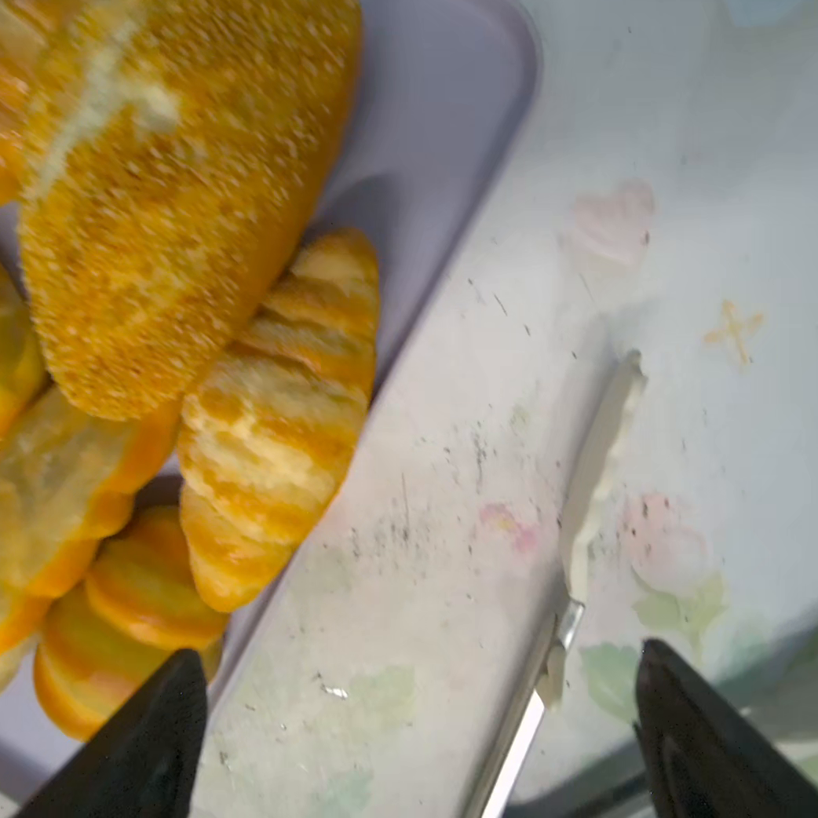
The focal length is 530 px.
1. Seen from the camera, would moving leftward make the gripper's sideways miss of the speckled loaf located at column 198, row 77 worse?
No.
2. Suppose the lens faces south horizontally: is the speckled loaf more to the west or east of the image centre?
East.
